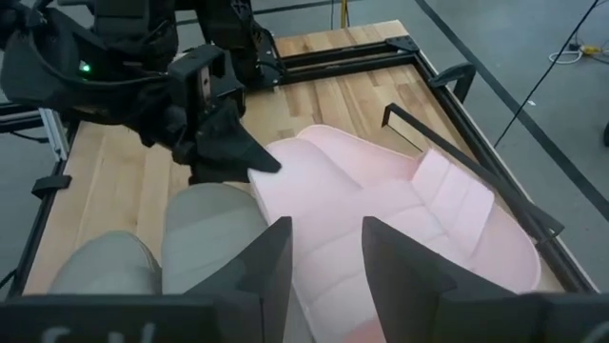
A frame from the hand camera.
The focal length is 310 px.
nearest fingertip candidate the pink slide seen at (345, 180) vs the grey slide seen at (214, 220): the pink slide
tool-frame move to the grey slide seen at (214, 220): 3.6 inches left, 3.3 inches down, 6.0 inches forward
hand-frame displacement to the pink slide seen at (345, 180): 1.1 inches right, 1.8 inches down, 6.3 inches forward
